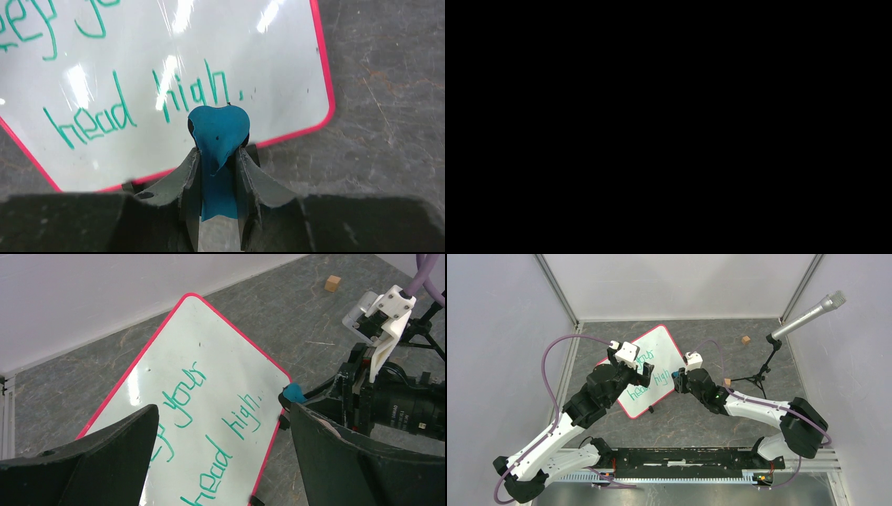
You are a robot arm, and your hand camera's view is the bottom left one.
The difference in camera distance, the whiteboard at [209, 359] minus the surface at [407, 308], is 208 mm.
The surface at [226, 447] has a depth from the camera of 368 mm.
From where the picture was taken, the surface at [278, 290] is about 666 mm away.
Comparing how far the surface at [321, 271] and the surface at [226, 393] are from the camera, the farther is the surface at [321, 271].
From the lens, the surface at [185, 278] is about 636 mm away.
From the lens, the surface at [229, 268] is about 675 mm away.
